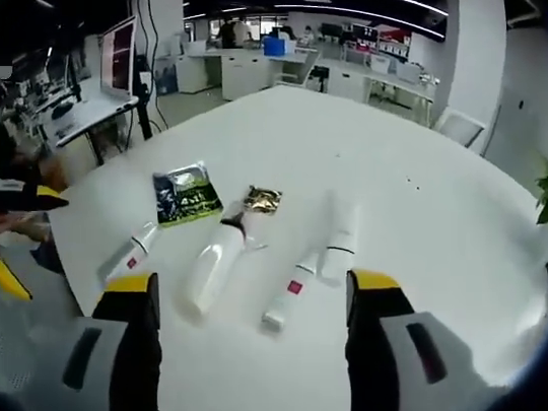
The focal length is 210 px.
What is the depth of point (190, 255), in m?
0.292
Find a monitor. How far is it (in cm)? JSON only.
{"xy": [119, 57], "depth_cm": 47.3}
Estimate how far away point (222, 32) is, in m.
3.835
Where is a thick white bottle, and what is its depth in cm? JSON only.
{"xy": [209, 271], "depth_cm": 24.3}
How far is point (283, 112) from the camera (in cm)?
75.2
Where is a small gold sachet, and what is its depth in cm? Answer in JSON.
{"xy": [262, 200], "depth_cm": 38.5}
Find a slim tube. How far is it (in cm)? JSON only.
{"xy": [131, 252], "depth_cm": 25.9}
